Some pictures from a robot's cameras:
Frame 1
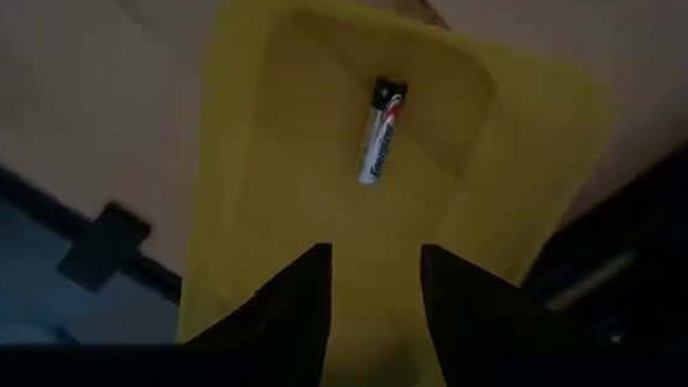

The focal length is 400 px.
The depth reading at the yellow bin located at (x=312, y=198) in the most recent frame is 21 cm.
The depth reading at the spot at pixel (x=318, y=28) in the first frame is 17 cm.
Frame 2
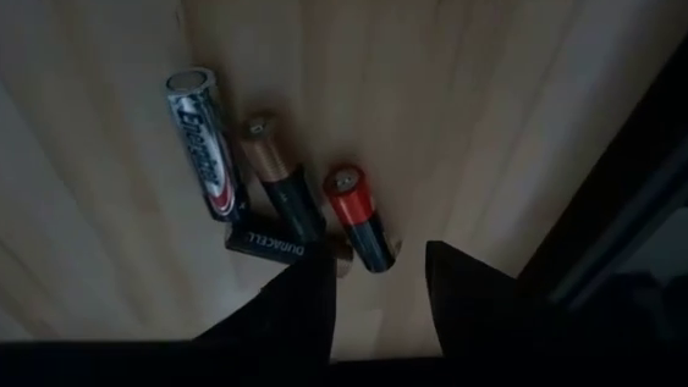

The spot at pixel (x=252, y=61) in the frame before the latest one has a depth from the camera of 18 cm.
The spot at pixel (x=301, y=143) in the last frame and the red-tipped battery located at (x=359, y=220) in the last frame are 3 cm apart.
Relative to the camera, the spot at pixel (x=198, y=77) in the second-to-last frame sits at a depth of 18 cm.
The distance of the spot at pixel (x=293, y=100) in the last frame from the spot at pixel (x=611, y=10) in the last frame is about 9 cm.
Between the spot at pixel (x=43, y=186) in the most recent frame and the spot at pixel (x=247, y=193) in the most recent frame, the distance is 7 cm.
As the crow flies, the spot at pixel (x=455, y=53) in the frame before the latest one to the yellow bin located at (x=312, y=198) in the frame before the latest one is 10 cm.
